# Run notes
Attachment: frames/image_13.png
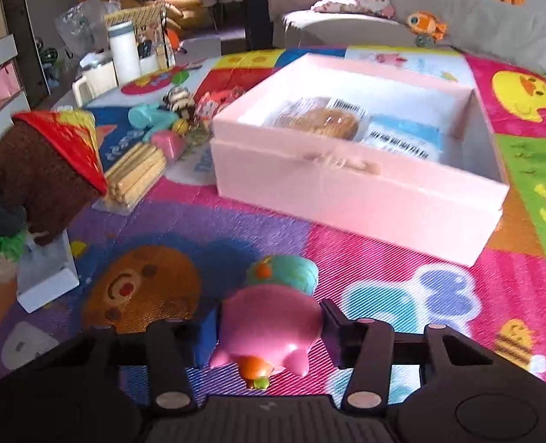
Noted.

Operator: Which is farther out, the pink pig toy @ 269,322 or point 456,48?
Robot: Point 456,48
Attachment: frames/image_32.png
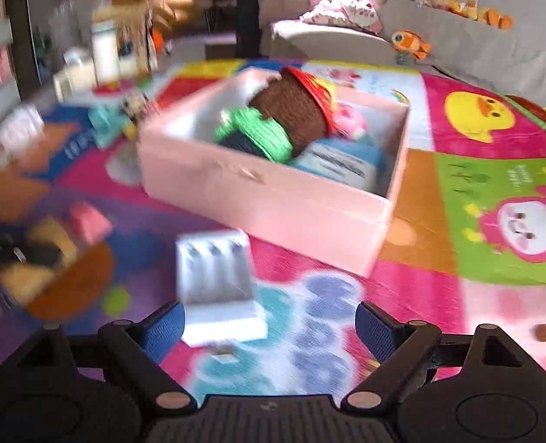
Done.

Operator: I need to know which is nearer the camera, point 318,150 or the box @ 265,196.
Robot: The box @ 265,196
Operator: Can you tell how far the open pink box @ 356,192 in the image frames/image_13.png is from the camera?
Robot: 19.3 cm
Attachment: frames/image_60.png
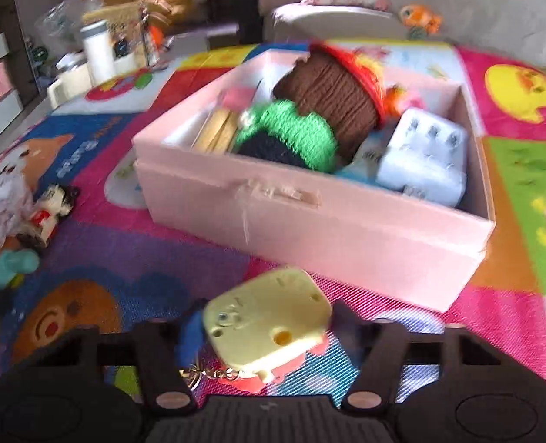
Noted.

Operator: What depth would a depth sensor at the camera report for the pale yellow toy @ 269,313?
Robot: 11.8 cm
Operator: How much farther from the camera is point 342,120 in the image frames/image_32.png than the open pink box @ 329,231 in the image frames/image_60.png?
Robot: 13.1 cm
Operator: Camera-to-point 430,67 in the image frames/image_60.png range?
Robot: 34.2 cm
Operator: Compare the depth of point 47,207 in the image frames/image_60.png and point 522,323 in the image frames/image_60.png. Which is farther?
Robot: Point 47,207 in the image frames/image_60.png
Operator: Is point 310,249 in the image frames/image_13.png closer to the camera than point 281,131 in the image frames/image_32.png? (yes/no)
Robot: Yes
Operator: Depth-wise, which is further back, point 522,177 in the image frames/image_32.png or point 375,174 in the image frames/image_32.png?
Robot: Point 522,177 in the image frames/image_32.png
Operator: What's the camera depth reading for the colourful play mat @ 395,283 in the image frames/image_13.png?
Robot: 18.5 cm
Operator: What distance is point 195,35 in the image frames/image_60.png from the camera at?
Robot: 121.6 cm
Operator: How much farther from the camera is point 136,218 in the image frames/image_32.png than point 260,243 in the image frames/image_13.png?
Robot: 3.6 cm
